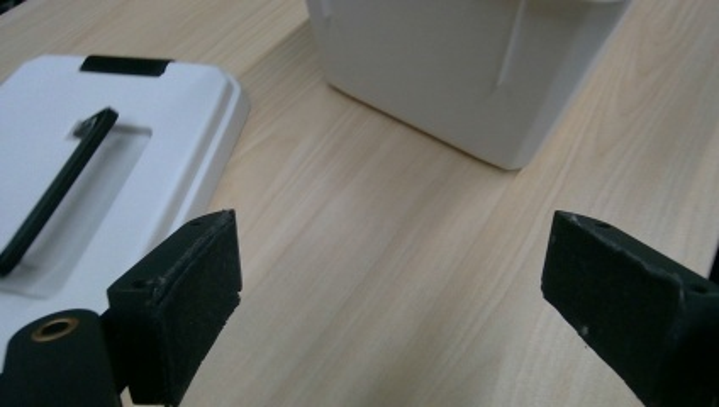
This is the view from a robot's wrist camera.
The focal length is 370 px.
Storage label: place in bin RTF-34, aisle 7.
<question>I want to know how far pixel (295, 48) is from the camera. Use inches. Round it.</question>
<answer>About 12 inches.</answer>
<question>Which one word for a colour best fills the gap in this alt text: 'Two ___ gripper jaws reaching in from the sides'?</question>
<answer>Black</answer>
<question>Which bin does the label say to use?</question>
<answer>The label says to use bin RTF-34.</answer>
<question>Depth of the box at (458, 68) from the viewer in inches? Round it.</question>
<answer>About 7 inches.</answer>
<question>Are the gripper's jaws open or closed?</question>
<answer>Open, wide apart</answer>
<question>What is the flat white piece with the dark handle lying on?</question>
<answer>It is lying on a light wood-grain table.</answer>
